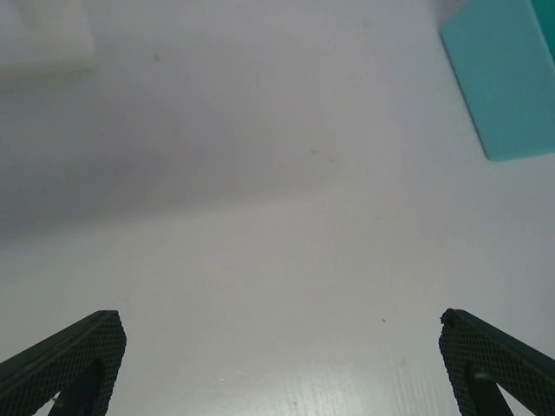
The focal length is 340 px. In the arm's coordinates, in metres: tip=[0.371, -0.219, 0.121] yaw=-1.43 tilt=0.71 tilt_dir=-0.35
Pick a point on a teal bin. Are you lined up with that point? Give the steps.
Teal bin: at (498, 41)
Where the gripper would land if it went straight down: (206, 300)
Error right in the picture: about 0.199 m
Error up in the picture: about 0.182 m
Picture right, in the arm's axes = (cos(yaw), sin(yaw)) = (cos(-1.43), sin(-1.43)) = (0.140, -0.990)
Picture up, in the arm's axes = (-sin(yaw), cos(yaw)) = (0.990, 0.140)
Move = error right * picture right + error up * picture up = 0.199 * (0.140, -0.990) + 0.182 * (0.990, 0.140) = (0.208, -0.172) m
Target = tip + move = (0.371, -0.219) + (0.208, -0.172) = (0.579, -0.391) m
Distance to move = sqrt(0.208^2 + (-0.172)^2) = 0.270 m
Lined up (within 0.02 m)? 0.270 >= 0.02, so no
